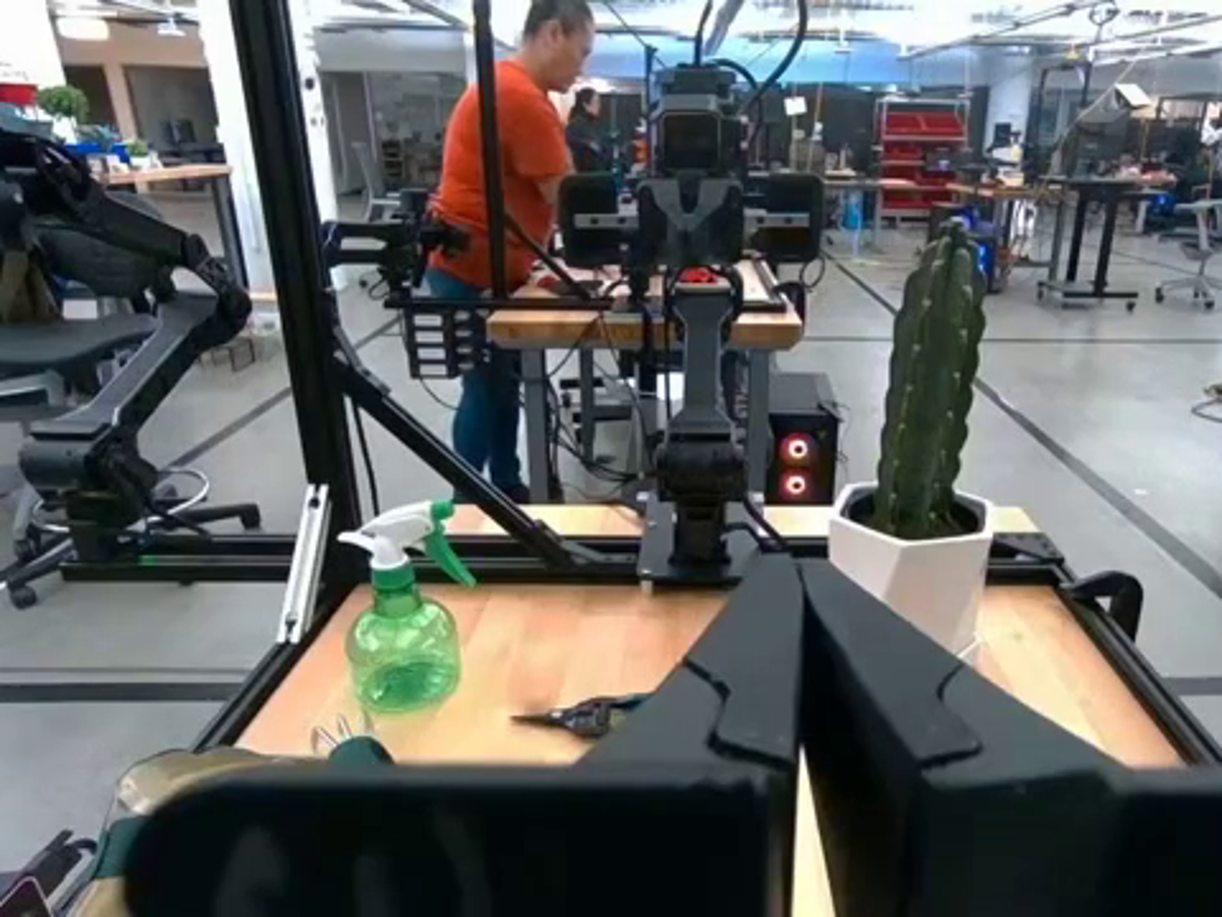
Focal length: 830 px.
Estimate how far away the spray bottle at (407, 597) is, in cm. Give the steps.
True size ≈ 16.7 cm
Edge pixels: (402, 507), (415, 711)
Size in pixels = √((415 - 402)² + (711 - 507)²) = 204 px
Distance from the camera = focal length · true size / size in pixels = 830 · 16.7 / 204 = 67.9 cm
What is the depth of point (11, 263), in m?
2.374
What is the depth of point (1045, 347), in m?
5.178
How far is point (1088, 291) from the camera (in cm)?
602.6
